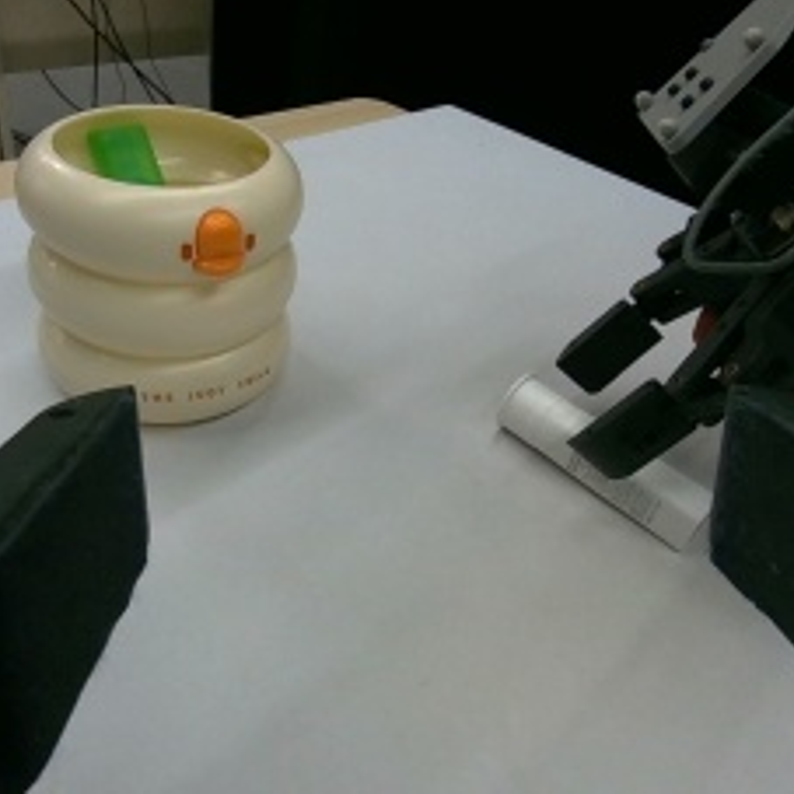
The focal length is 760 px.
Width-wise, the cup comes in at nine centimetres.
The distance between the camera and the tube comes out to thirty centimetres.
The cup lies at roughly twenty-five centimetres from the camera.
